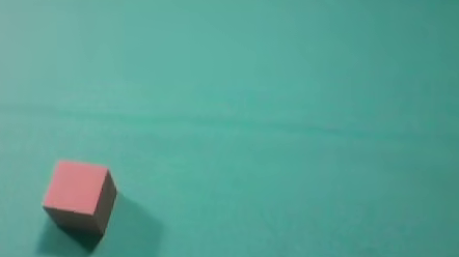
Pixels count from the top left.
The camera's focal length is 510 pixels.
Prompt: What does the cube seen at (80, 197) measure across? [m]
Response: 0.038 m.

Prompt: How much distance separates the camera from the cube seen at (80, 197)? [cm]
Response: 28.2 cm.

